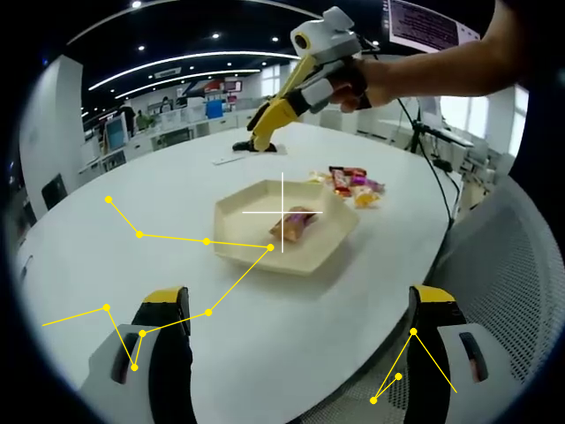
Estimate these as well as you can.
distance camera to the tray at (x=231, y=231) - 27.1 cm
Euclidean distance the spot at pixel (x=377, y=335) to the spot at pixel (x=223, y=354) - 15.2 cm
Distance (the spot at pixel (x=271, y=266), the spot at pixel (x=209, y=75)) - 735.9 cm
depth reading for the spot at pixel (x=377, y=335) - 14.5 cm
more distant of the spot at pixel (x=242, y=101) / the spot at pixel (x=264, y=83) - the spot at pixel (x=264, y=83)
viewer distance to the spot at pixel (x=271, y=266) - 19.8 cm
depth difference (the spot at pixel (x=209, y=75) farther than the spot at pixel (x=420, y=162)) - 422.5 cm
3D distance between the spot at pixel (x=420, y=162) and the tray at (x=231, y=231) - 73.5 cm
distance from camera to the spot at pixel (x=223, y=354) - 12.8 cm
